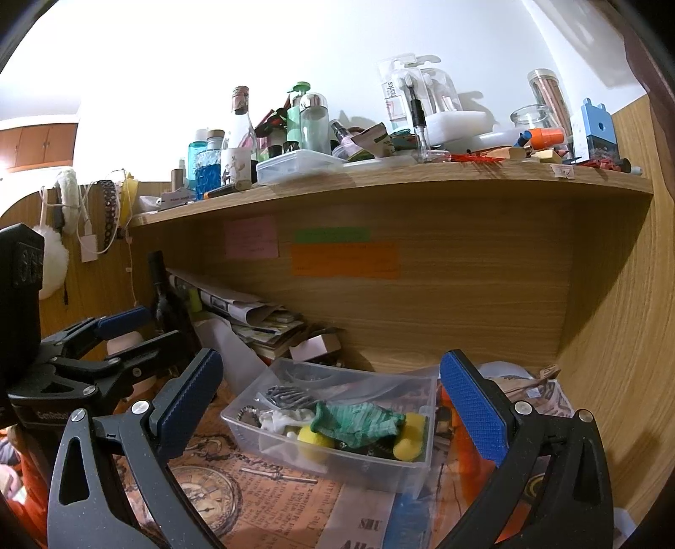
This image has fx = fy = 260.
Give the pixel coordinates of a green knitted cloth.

(359, 422)

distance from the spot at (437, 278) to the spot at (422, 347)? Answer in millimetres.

131

